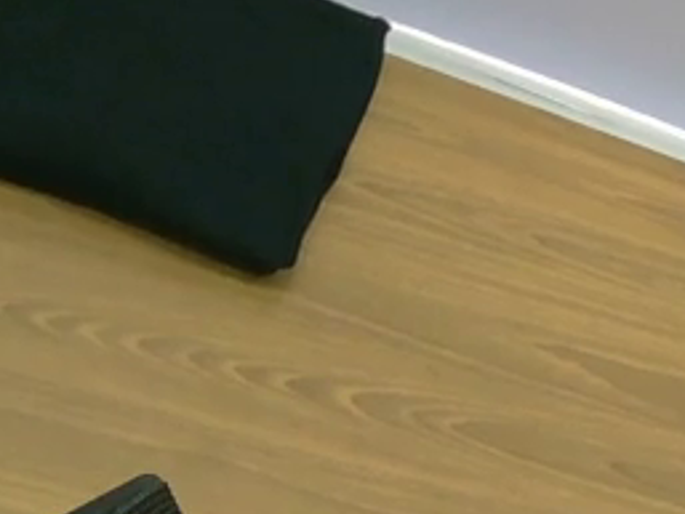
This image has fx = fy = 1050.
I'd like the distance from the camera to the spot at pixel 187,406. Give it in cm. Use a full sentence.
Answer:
In this image, the depth of the spot at pixel 187,406 is roughly 53.5 cm.
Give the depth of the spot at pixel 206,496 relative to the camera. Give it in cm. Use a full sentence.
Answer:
Measured from the camera, the spot at pixel 206,496 is 50.3 cm away.
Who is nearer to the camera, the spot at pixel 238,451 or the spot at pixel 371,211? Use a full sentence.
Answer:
In the comparison between the spot at pixel 238,451 and the spot at pixel 371,211, the closer to the camera is the spot at pixel 238,451.
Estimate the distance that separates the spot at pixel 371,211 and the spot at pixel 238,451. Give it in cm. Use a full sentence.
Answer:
A string stretched from the spot at pixel 371,211 to the spot at pixel 238,451 would measure 19.9 cm.
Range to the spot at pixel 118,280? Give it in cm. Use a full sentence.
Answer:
From the lens, the spot at pixel 118,280 is about 57.8 cm away.
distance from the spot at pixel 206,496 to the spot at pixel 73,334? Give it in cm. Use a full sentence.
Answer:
Taking depth into account, the spot at pixel 206,496 and the spot at pixel 73,334 are 11.1 cm apart.
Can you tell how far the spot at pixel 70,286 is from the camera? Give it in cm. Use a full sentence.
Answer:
The estimated depth of the spot at pixel 70,286 from the camera is 56.8 cm.
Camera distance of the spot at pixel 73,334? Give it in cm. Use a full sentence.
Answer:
The spot at pixel 73,334 has a depth from the camera of 54.9 cm.
